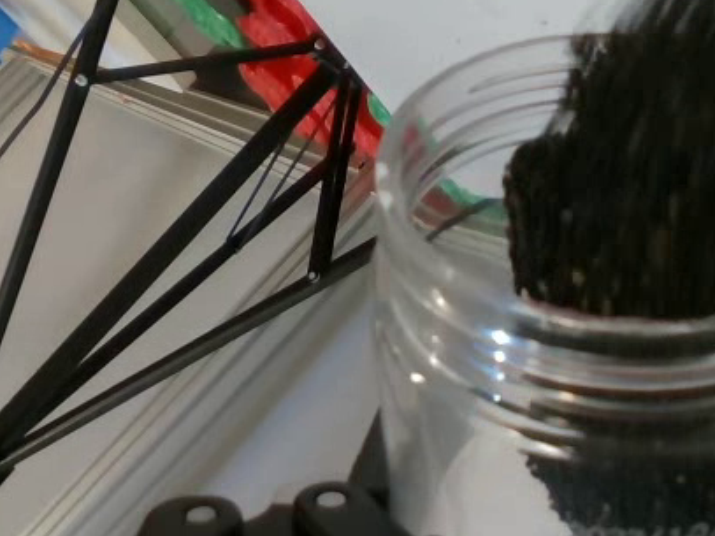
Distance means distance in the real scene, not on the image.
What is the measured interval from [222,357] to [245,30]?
1.052ft

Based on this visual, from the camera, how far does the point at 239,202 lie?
51.74 inches

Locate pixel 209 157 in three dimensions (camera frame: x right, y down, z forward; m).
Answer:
(-0.220, -0.165, 1.582)

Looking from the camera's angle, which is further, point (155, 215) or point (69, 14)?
point (155, 215)

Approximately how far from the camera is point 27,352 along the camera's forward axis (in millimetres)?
1544

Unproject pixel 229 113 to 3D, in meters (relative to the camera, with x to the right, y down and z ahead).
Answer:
(-0.179, -0.216, 1.481)

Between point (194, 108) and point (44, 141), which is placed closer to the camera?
point (194, 108)

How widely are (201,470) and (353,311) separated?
8.39 inches

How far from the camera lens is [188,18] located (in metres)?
1.172

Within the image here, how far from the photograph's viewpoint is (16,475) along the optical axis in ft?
3.933

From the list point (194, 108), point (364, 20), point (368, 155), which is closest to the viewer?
point (364, 20)

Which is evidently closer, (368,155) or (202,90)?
(368,155)

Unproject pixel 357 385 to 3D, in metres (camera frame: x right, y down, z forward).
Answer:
(0.000, 0.109, 0.984)

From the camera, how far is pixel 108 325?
2.729ft

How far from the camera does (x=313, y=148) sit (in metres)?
1.202

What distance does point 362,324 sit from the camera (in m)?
1.041

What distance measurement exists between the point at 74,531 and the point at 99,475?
0.054 metres

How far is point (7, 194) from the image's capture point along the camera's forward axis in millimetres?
2066

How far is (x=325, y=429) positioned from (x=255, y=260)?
257 mm

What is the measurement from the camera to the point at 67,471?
3.685ft

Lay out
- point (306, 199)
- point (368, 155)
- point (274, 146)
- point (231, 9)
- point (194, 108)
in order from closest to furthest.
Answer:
point (274, 146) → point (231, 9) → point (368, 155) → point (306, 199) → point (194, 108)

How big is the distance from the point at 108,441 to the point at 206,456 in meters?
0.101

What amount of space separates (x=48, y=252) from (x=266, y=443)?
2.801 feet
